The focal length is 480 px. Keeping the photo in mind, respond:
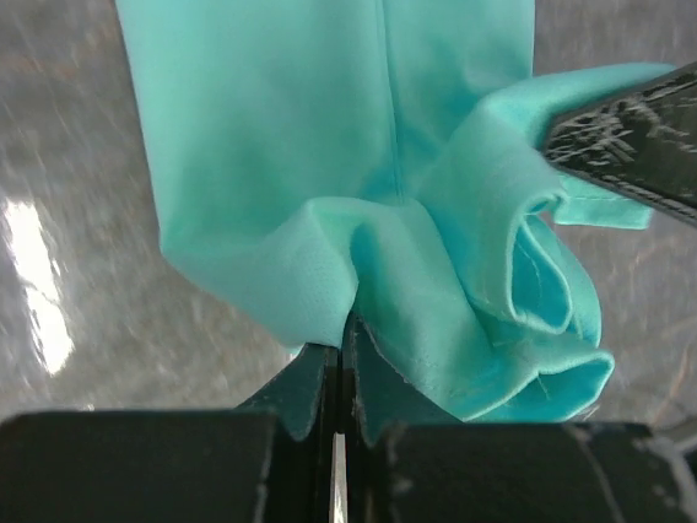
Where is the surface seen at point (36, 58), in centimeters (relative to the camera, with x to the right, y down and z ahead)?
(-12.6, -8.2, 19.2)

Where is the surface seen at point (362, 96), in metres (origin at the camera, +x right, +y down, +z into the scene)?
(0.007, -0.081, 0.237)

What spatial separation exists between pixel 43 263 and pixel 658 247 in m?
0.386

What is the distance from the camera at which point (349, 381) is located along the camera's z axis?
9.3cm

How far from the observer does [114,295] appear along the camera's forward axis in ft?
0.712

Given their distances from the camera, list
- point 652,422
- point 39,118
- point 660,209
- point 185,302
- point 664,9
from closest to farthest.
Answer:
point 660,209 < point 39,118 < point 185,302 < point 664,9 < point 652,422

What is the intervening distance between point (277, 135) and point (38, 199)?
0.106 m

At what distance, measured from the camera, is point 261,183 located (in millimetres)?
228

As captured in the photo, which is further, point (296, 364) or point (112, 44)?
point (112, 44)

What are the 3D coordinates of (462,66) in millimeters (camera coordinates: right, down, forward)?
(60, -102, 252)

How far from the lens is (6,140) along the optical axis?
0.632 feet

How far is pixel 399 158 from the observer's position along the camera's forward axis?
0.821ft

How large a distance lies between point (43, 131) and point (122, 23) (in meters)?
0.055

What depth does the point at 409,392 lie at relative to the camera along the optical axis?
0.086 m

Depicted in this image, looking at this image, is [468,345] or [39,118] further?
[39,118]

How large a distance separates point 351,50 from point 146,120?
101 mm

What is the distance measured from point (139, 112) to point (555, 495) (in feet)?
0.726

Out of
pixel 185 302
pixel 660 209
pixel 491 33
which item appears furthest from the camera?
pixel 491 33

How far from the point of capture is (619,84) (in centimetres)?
12.4

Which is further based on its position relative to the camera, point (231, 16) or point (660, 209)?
point (231, 16)

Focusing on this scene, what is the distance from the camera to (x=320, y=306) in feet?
0.408

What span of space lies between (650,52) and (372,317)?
0.992 feet

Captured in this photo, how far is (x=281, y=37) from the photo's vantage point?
222 mm
